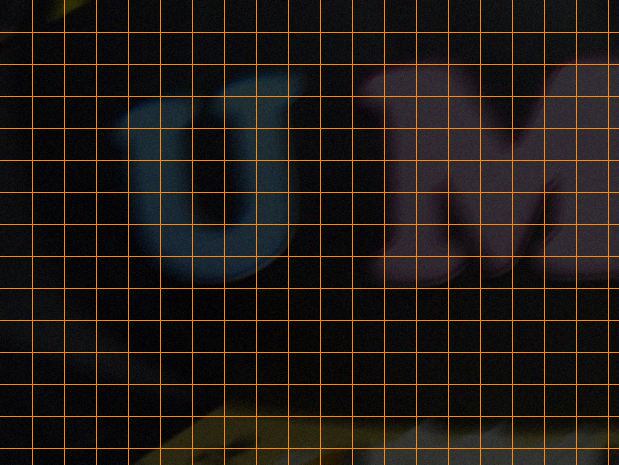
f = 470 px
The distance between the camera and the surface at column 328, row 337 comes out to six hundred eighty-seven millimetres.
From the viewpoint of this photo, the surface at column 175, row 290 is seven hundred ninety-two millimetres away.
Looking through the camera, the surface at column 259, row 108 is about six hundred forty-two millimetres away.
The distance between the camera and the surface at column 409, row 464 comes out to five hundred ninety-six millimetres.
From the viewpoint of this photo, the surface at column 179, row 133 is seven hundred eighteen millimetres away.
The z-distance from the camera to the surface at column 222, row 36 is six hundred seventy-five millimetres.
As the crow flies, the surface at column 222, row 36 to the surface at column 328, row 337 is five hundred sixty-seven millimetres.
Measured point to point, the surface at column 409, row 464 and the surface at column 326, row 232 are four hundred twelve millimetres apart.
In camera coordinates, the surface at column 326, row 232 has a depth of six hundred thirty-eight millimetres.
